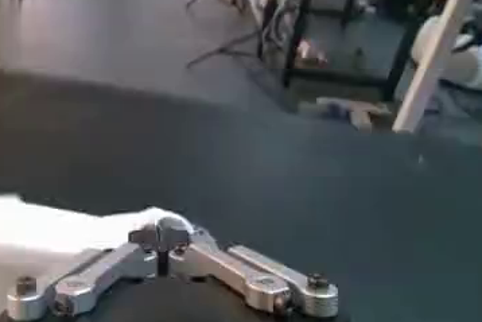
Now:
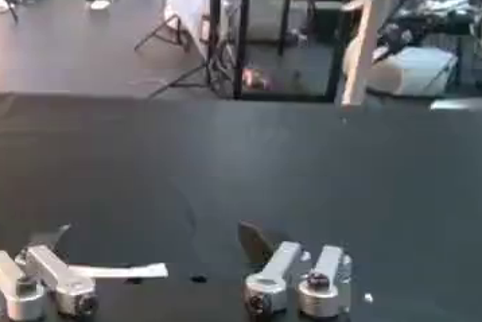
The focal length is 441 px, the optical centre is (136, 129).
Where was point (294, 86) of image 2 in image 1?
[353, 66]
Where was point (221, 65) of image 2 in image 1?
[276, 35]
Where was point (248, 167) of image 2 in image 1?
[293, 215]
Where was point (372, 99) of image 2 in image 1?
[441, 91]
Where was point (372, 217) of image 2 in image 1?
[449, 319]
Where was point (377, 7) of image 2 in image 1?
out of view
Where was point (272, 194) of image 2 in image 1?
[320, 262]
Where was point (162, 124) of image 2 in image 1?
[196, 138]
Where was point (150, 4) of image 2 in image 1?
out of view
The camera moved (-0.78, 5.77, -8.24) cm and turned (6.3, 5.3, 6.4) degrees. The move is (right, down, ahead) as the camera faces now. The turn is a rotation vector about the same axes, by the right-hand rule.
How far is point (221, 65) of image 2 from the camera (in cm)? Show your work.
In image 1: (276, 35)
Lens distortion: small
Corrected for the turn = (276, 35) rotated by (-6.3, -5.3, -6.4) degrees = (222, 74)
Disparity in y = 74 − 65 = 9 px, too small to triangulate
Depth ≈ 246.5 cm
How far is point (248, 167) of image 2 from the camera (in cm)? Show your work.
In image 1: (293, 215)
Lens distortion: small
Corrected for the turn = (293, 215) rotated by (-6.3, -5.3, -6.4) degrees = (263, 247)
Disparity in y = 247 − 167 = 80 px
Pixels from centre = 247 − 129 = 118 px
Depth = (focal length × move down − pixels from centre × move ahead) / disparity = (441 × 5.77 − 118 × (-8.24)) / 80 = (2544.57 − (-972.32)) / 80 = 3516.89 / 80 = 44.0 cm
